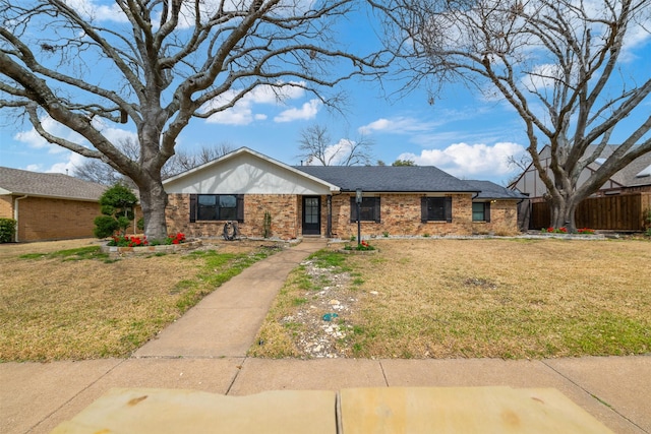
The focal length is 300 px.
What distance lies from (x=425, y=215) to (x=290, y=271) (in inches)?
402

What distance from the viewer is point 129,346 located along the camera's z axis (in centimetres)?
311

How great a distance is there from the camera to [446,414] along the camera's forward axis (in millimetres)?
1693

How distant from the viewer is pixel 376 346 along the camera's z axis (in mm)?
3008

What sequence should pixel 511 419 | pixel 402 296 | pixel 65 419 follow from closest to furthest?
pixel 511 419 < pixel 65 419 < pixel 402 296

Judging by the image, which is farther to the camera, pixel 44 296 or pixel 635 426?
pixel 44 296

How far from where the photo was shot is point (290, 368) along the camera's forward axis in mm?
2658

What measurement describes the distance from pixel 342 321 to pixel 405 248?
7283 millimetres

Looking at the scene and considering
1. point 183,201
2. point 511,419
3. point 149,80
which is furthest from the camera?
point 183,201

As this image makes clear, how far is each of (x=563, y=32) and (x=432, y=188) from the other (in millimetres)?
8496

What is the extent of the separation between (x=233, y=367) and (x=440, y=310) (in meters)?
2.69

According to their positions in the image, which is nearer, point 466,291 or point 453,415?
point 453,415

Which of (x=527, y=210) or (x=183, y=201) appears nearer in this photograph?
(x=183, y=201)

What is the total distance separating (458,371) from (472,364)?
0.70 feet

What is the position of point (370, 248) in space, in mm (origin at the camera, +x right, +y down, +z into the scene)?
(1511, 1053, 9891)

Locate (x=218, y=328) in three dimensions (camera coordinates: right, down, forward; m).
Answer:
(-1.31, 1.37, 3.63)

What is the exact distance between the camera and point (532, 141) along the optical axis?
15227mm

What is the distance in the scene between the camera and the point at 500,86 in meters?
13.6

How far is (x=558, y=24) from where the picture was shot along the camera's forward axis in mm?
12664

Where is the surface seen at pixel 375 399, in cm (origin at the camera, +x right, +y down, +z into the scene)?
(30, 110, 178)

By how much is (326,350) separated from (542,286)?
444 cm

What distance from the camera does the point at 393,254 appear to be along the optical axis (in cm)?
908

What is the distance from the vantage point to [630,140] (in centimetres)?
1354
